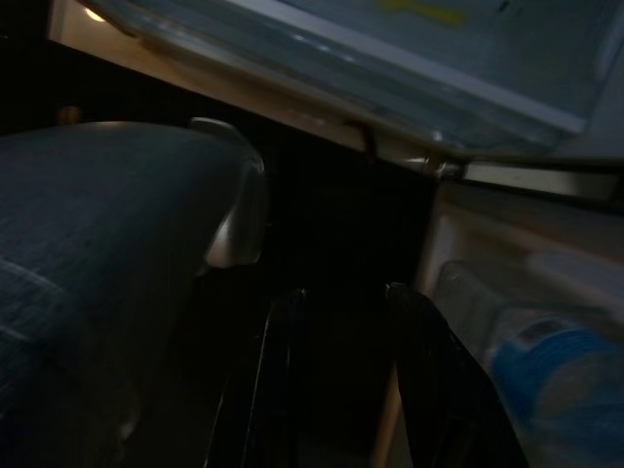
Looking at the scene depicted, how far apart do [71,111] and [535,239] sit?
2.105 ft

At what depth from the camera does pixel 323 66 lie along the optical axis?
374 mm

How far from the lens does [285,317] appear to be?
8.7 cm

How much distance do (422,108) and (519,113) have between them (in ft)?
0.33

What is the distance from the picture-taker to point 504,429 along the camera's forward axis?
0.06 m

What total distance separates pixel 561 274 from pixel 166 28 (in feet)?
1.61

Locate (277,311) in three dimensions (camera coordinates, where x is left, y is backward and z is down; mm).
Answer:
(8, -89, 19)

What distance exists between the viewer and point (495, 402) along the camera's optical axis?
6.9 centimetres

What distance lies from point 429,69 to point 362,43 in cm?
5.5

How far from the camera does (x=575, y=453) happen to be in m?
0.17

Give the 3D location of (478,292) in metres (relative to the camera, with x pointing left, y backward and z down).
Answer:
(-0.105, -0.249, 0.040)

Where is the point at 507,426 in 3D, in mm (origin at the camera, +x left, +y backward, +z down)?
(-32, -65, 33)

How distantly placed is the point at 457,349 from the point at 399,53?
10.74 inches

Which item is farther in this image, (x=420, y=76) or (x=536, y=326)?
(x=420, y=76)

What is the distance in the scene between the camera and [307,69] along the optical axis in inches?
15.79

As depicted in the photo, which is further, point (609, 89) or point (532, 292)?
point (609, 89)

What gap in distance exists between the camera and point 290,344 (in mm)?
80

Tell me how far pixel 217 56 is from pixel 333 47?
24.4cm

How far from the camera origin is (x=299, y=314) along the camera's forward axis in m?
0.09

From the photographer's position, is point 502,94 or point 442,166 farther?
point 442,166

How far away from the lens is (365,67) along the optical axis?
1.061 ft

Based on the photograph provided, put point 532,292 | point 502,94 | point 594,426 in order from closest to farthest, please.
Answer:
point 594,426
point 532,292
point 502,94

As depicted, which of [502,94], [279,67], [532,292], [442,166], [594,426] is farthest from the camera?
[442,166]
